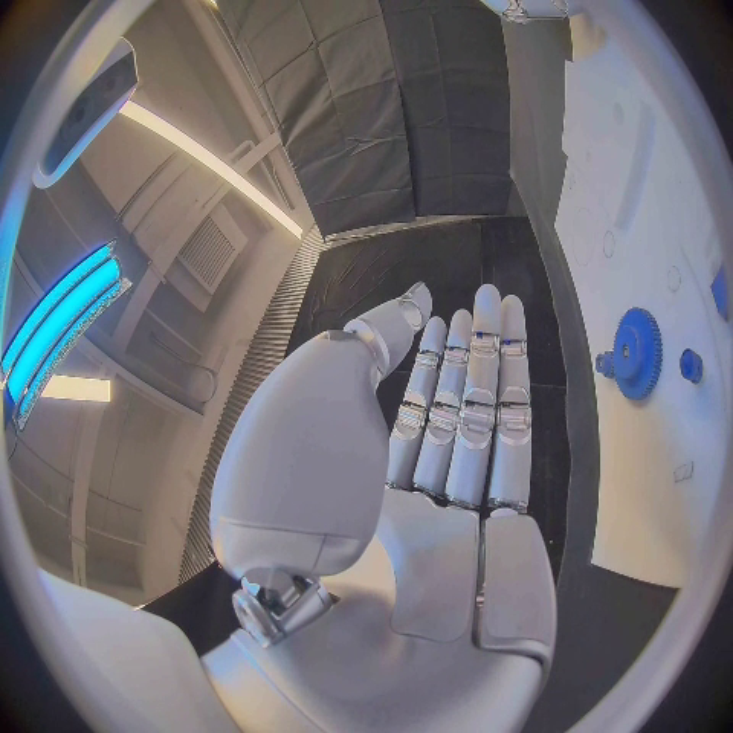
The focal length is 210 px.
closest to lens, the spot at (310, 164) or the spot at (266, 318) = the spot at (310, 164)
the spot at (234, 397) or the spot at (452, 173) farther away = the spot at (234, 397)
camera-to-spot at (374, 190) distance = 105.2 cm
estimated 3D distance, the spot at (206, 203) to the spot at (234, 397) = 119.0 cm
